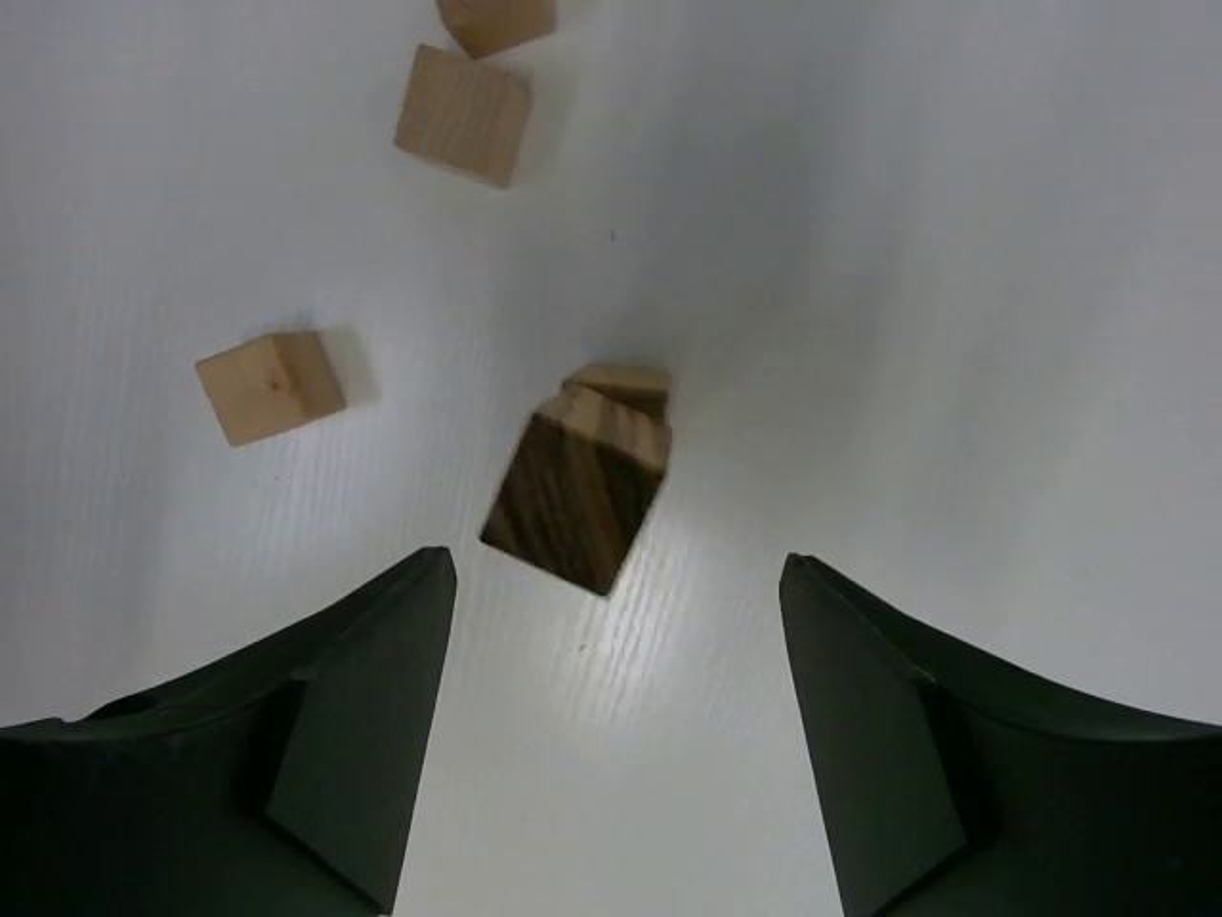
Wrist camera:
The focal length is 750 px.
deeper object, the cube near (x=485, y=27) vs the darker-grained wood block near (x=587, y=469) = cube
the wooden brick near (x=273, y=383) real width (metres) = 0.040
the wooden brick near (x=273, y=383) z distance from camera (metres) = 0.240
